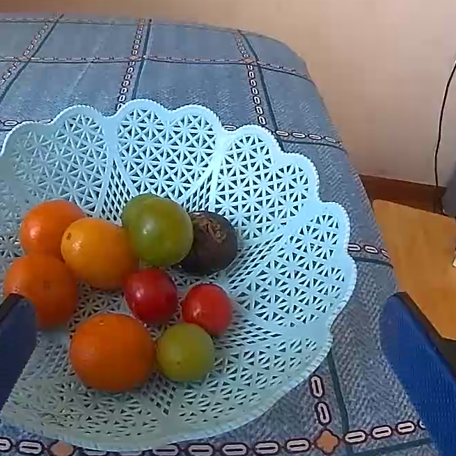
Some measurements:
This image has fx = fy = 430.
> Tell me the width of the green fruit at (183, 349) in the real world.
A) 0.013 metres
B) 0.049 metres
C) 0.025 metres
C
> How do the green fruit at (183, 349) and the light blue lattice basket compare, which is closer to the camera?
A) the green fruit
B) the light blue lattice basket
A
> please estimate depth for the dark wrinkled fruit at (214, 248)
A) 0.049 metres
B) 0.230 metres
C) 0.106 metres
B
